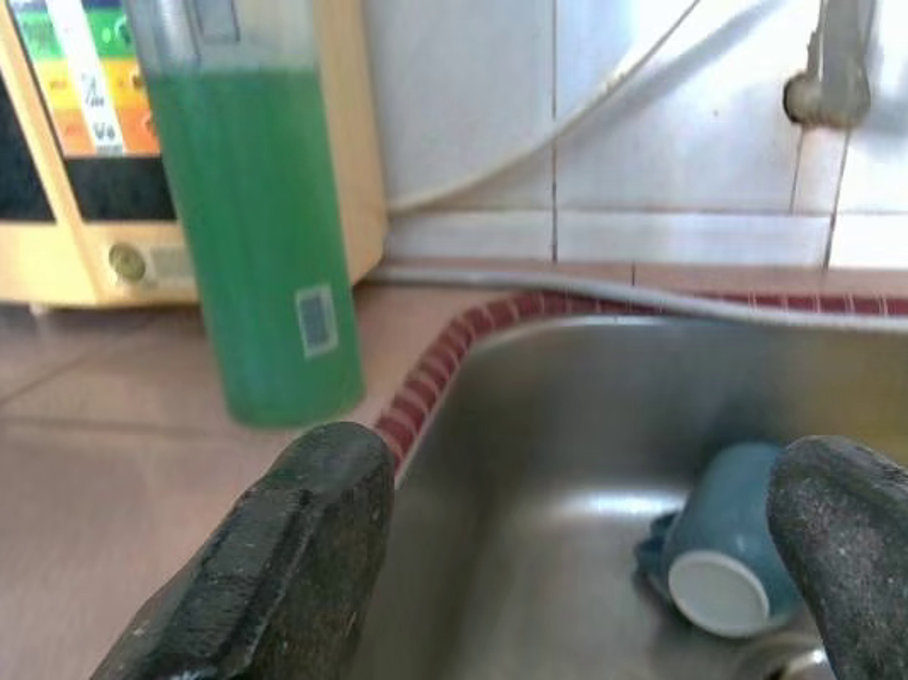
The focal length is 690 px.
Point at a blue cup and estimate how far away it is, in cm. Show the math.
Location: (709, 556)
Edge pixels: (704, 473), (727, 636)
Size in the image = √((727 - 704)² + (636 - 473)²) = 165 px
Actual size ≈ 9.2 cm
Distance = focal length × actual size / size in the image = 690 × 9.2 / 165 = 38.5 cm
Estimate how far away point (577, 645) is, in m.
0.388
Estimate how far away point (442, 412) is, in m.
0.326
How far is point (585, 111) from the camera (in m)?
0.436
